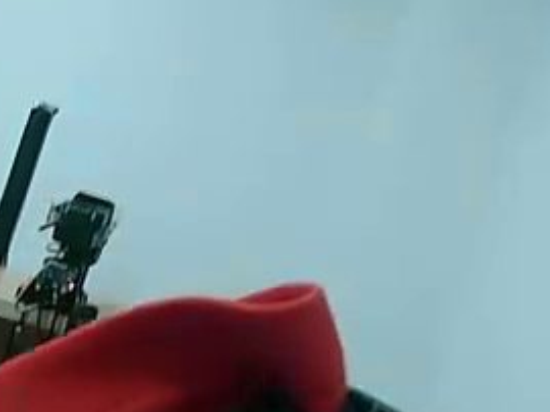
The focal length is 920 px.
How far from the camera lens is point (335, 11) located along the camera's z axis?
2118mm

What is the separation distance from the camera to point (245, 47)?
2.15 metres

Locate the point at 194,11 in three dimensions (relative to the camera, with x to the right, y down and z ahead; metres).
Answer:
(-0.182, -0.447, 2.185)

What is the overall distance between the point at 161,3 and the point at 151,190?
0.43 meters

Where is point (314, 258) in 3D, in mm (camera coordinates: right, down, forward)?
(86, 114, 2025)

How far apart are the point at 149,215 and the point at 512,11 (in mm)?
965

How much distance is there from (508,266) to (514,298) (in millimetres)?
64

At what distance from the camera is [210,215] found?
2117 mm

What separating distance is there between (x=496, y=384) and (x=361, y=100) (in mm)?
914

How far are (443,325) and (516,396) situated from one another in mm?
285

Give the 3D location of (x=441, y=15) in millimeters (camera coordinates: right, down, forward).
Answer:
(317, -365, 1761)

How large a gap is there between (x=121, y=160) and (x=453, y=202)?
89.1cm

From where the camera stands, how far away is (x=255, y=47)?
2.15 m

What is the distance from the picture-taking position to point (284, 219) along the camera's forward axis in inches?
81.68

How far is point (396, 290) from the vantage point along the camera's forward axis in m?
1.67

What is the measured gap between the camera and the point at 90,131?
7.205ft

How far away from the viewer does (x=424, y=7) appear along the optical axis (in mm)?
1821

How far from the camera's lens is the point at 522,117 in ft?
4.77
